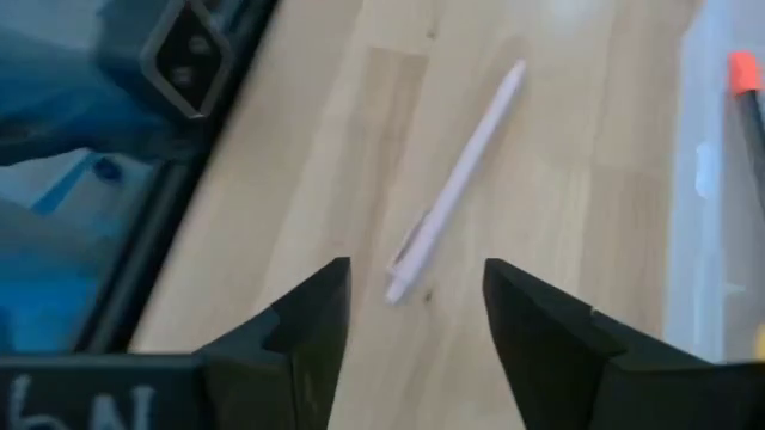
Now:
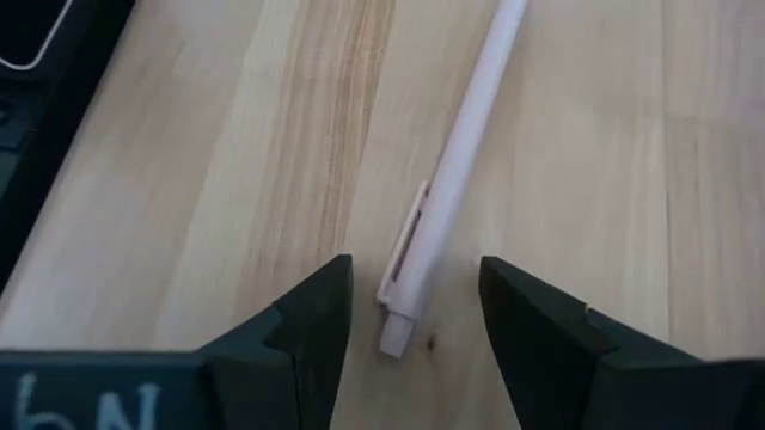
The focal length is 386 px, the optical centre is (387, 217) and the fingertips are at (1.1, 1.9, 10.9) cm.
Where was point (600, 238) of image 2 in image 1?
[540, 243]
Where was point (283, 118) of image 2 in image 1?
[346, 153]
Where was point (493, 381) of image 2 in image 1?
[471, 326]
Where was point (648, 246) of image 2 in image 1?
[570, 252]
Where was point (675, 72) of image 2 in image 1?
[604, 136]
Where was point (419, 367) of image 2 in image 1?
[418, 312]
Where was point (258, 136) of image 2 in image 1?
[330, 163]
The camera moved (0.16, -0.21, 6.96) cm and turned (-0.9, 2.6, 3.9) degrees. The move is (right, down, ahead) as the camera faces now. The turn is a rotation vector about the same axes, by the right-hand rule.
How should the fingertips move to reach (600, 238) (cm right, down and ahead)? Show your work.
Same point in image 1: (540, 243)
Lens distortion: small
With the camera's turn undone = (540, 243) rotated by (0.9, -2.6, -3.9) degrees = (521, 227)
Disparity in x = 521 - 600 = -79 px
Pixels from centre = 521 - 387 = 134 px
Depth = (focal length * move right - pixels from centre * move ahead) / disparity = (386 * 0.16 - 134 * 6.96) / (-79) = (61.76 - 932.64) / (-79) = -870.88 / (-79) = 11.0 cm
Right of the camera = (x - centre x) * depth / focal length = (600 - 387) * 11.0 / 386 = 6.1 cm
Down from the camera = (y - centre y) * depth / focal length = (238 - 217) * 11.0 / 386 = 0.6 cm
Offset = (right, down, depth) - fingertips = (6.1, 0.6, 11.0) - (1.1, 1.9, 10.9) = (5.0, -1.3, 0.1) cm
Between the fingers? no
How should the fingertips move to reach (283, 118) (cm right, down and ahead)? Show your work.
Same point in image 1: (346, 153)
Lens distortion: small
With the camera's turn undone = (346, 153) rotated by (0.9, -2.6, -3.9) degrees = (324, 150)
Disparity in x = 324 - 283 = 41 px
Pixels from centre = 324 - 387 = -63 px
Depth = (focal length * move right - pixels from centre * move ahead) / disparity = (386 * 0.16 - (-63) * 6.96) / 41 = (61.76 - (-438.48)) / 41 = 500.24 / 41 = 12.2 cm
Right of the camera = (x - centre x) * depth / focal length = (283 - 387) * 12.2 / 386 = -3.3 cm
Down from the camera = (y - centre y) * depth / focal length = (118 - 217) * 12.2 / 386 = -3.1 cm
Offset = (right, down, depth) - fingertips = (-3.3, -3.1, 12.2) - (1.1, 1.9, 10.9) = (-4.4, -5.0, 1.3) cm
Between the fingers? no
